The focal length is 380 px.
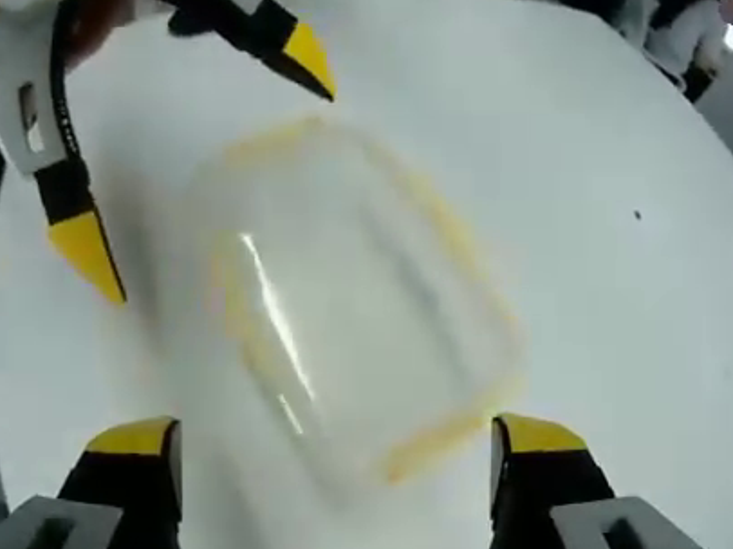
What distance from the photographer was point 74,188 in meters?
0.116

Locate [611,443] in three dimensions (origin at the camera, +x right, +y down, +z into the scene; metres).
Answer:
(0.178, 0.125, 0.216)

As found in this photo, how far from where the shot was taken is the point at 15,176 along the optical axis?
228 mm

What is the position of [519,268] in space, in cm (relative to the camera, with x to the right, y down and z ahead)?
(11.4, -0.3, 26.9)

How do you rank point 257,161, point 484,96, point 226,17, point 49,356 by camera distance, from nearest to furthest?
point 226,17, point 49,356, point 257,161, point 484,96

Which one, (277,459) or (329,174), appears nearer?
(277,459)

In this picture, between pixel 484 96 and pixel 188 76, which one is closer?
pixel 188 76

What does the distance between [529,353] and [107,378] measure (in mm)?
268

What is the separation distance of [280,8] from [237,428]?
217 millimetres

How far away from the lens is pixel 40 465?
0.480 feet

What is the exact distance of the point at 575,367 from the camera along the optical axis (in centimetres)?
23.9

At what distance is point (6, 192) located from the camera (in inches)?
8.61

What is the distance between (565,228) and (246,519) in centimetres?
31.6

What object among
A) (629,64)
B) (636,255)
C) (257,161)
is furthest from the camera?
(629,64)

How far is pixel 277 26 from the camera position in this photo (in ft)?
0.479

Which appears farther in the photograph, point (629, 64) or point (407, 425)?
point (629, 64)

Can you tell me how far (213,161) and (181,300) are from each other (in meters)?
0.116

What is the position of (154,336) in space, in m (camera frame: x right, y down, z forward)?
(-0.125, 0.040, 0.202)

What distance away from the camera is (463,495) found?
7.52 inches

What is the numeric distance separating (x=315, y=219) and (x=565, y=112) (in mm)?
348

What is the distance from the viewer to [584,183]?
0.332 meters

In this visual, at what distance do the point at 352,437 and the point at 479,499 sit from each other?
0.086 metres

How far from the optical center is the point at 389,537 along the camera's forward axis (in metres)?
0.175
